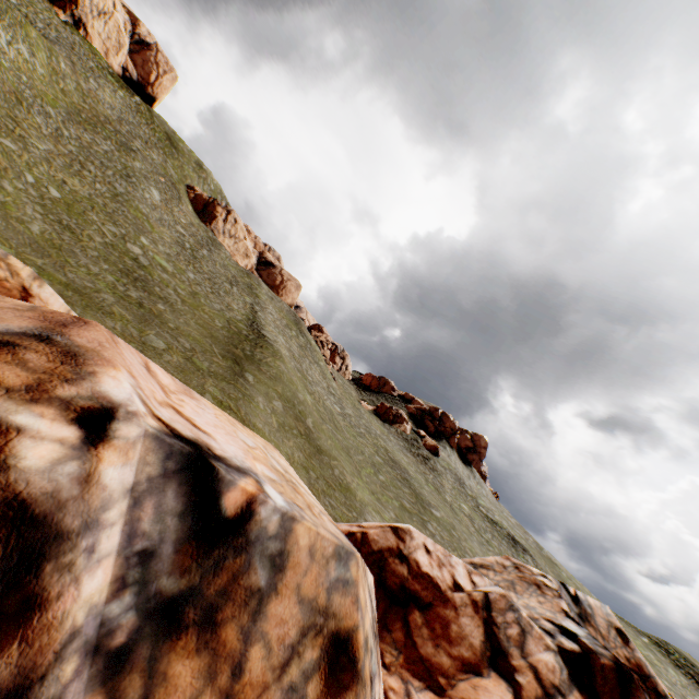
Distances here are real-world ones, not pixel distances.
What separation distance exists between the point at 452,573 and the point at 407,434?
44019 millimetres

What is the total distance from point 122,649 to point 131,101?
77.8 m

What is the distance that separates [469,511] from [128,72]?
295 feet

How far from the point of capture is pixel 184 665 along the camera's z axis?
2.68m

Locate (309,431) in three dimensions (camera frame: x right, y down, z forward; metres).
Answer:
(-2.86, 5.91, 25.05)

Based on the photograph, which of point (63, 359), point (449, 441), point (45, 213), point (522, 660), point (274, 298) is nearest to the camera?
point (63, 359)

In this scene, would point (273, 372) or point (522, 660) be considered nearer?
point (522, 660)

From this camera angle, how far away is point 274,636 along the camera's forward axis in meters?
3.26

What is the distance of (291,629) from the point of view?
134 inches

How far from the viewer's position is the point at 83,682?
2225 millimetres

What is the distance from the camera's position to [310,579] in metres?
3.76

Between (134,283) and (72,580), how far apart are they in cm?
2520

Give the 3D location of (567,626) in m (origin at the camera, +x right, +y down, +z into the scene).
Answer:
(6.80, 8.64, 10.91)

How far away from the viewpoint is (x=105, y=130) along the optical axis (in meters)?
40.6

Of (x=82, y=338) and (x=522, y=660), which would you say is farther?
(x=522, y=660)

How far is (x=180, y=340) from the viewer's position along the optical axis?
21359mm

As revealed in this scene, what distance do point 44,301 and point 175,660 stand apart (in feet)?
43.8

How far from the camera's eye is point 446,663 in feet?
28.7

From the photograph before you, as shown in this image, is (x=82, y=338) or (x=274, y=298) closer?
(x=82, y=338)

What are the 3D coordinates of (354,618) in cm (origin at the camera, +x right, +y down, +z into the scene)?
(6, 308, 399)

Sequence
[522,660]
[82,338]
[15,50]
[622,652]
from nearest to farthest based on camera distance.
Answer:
[82,338]
[522,660]
[622,652]
[15,50]

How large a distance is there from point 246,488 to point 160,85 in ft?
293

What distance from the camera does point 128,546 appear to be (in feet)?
8.48
